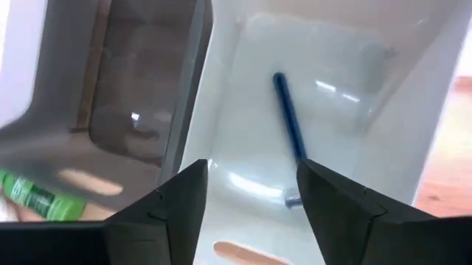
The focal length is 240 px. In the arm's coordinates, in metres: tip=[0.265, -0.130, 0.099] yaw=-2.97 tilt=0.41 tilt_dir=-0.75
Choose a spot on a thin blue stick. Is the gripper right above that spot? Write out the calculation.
Thin blue stick: at (290, 126)
Going straight down, the gripper lands at: (276, 148)
Gap right in the image ≈ 0.012 m
Gap up in the image ≈ 0.020 m
Image right, in the arm's axes = (cos(yaw), sin(yaw)) = (cos(-2.97), sin(-2.97)) = (-0.985, -0.171)
Image up, in the arm's axes = (-sin(yaw), cos(yaw)) = (0.171, -0.985)
Move = gap right × image right + gap up × image up = 0.012 × (-0.985, -0.171) + 0.020 × (0.171, -0.985) = (-0.008, -0.022) m
New position = tip + move = (0.265, -0.130) + (-0.008, -0.022) = (0.257, -0.152) m
Distance to move = √((-0.008)² + (-0.022)²) = 0.023 m
Lined up (within 0.02 m)? 0.023 ≥ 0.02, so no
